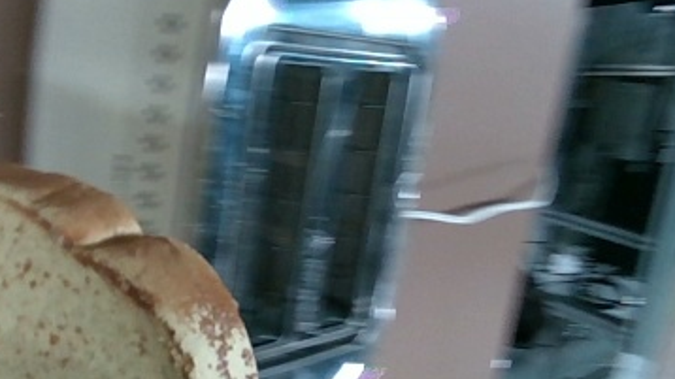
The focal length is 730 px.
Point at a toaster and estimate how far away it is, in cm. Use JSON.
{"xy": [304, 166], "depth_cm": 34.5}
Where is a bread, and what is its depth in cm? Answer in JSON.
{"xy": [38, 340], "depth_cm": 17.2}
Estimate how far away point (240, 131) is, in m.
0.308
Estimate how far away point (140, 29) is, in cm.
33.3
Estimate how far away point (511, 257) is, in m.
0.888
